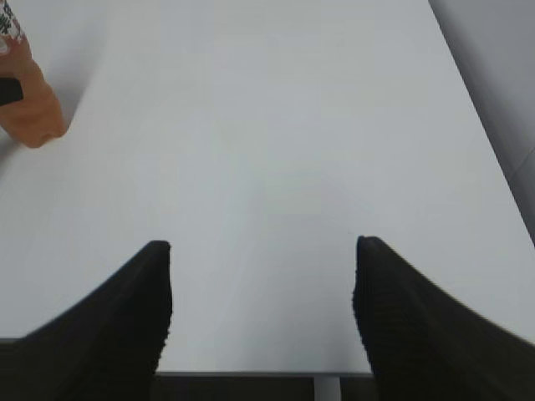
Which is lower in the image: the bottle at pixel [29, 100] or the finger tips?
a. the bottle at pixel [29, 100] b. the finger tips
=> b
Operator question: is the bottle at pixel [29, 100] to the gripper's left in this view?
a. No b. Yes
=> b
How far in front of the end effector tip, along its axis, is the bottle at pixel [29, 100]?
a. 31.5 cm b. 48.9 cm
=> a
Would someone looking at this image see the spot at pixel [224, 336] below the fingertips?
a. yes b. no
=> a
